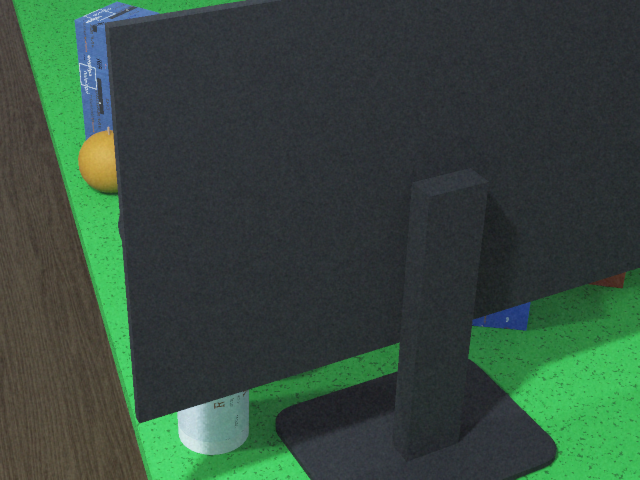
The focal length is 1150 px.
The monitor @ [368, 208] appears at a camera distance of 34.9 inches.
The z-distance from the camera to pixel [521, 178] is 37.4 inches.
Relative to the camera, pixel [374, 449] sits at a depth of 40.5 inches.
